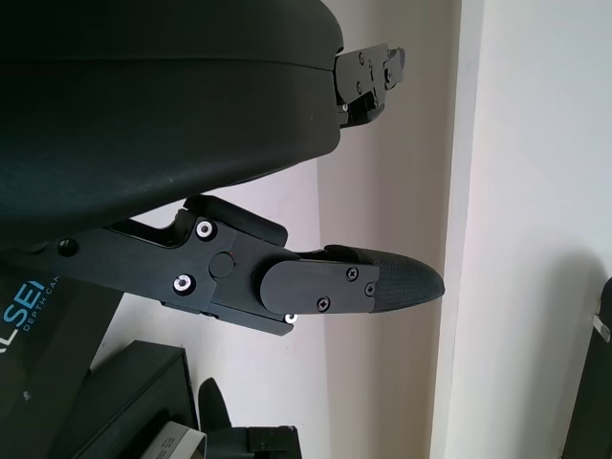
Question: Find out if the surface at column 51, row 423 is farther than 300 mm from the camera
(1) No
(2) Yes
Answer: (1) No

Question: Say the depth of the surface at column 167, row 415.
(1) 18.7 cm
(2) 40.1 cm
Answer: (1) 18.7 cm

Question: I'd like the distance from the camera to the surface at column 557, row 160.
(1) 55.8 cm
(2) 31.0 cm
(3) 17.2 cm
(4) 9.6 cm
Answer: (1) 55.8 cm

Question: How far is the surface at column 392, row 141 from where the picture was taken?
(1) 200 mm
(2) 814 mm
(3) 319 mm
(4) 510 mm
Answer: (4) 510 mm

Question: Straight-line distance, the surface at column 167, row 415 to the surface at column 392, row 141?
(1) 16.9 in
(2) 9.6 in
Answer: (1) 16.9 in

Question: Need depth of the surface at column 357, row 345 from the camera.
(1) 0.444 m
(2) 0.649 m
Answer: (2) 0.649 m

